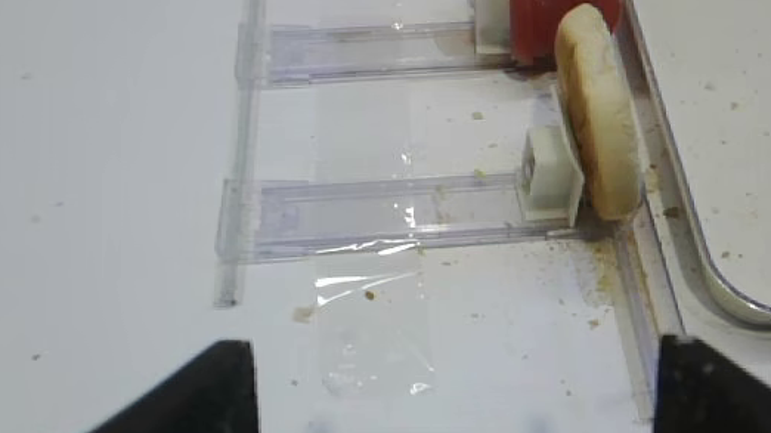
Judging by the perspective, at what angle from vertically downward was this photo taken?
around 33°
